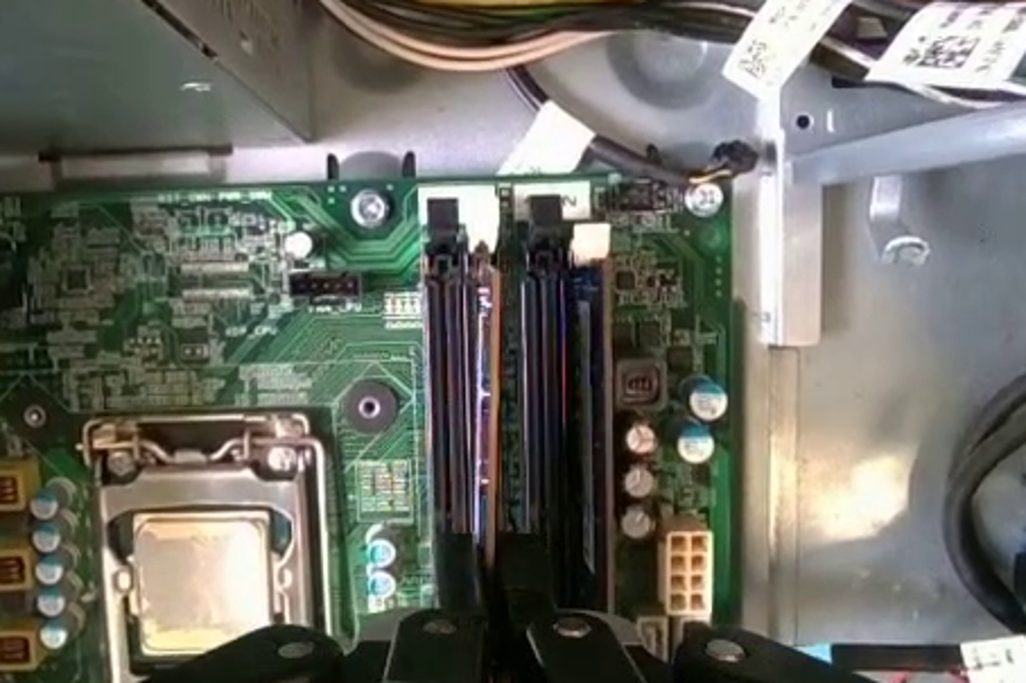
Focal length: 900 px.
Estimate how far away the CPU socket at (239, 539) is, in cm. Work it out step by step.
True size ≈ 5.0 cm
Edges: (102, 555), (327, 530)
Size in the image = √((327 - 102)² + (555 - 530)²) = 226 px
Depth = focal length · true size / size in the image = 900 · 5.0 / 226 = 19.9 cm
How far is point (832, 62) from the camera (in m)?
0.191
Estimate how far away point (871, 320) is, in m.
0.213
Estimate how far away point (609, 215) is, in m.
0.194
